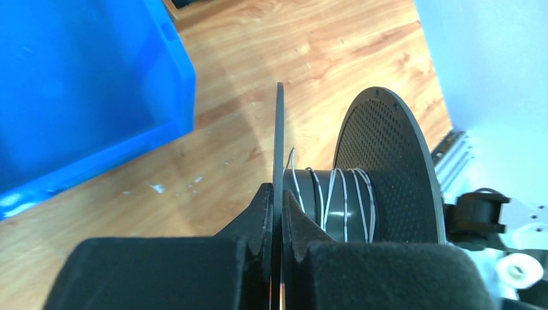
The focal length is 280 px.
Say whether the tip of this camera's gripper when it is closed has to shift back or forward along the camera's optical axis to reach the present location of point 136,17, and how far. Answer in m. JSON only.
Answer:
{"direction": "forward", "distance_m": 0.047}

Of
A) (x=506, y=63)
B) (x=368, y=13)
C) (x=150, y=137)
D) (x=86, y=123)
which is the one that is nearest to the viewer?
(x=150, y=137)

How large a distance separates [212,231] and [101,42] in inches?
8.53

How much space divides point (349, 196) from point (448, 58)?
2.160ft

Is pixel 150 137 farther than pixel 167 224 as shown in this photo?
No

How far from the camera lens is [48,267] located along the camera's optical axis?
0.229 metres

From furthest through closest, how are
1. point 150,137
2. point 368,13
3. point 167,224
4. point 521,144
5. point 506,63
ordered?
point 521,144 > point 506,63 > point 368,13 > point 167,224 > point 150,137

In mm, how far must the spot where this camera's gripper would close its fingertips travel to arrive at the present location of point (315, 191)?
31

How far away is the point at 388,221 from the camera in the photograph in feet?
0.506

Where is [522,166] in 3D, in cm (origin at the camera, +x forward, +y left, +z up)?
(65.6, -58.0, -2.2)

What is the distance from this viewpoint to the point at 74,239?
240mm

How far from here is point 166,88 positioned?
0.216 meters

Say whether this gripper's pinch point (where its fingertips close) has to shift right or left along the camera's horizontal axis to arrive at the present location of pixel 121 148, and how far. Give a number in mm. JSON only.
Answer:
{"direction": "left", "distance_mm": 121}

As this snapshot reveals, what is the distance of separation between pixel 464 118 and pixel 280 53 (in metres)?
0.566

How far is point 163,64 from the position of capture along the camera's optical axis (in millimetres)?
198

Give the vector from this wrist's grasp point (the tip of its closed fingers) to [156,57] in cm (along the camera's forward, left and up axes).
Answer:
(5.3, 8.9, 9.2)

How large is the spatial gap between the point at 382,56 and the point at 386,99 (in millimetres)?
397

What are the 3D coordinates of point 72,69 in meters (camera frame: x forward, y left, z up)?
(0.242, 0.181, 0.078)

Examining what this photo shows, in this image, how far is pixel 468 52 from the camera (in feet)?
2.044

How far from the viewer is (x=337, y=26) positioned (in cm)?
44.4

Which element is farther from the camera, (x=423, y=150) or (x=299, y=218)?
(x=423, y=150)

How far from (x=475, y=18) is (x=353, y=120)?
58.0cm

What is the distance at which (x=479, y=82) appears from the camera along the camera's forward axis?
636 millimetres

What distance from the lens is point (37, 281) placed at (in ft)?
0.737

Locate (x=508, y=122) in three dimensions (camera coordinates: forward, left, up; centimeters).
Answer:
(63.3, -52.7, 8.2)

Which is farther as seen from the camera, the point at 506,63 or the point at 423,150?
the point at 506,63

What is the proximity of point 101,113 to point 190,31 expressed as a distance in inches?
5.14
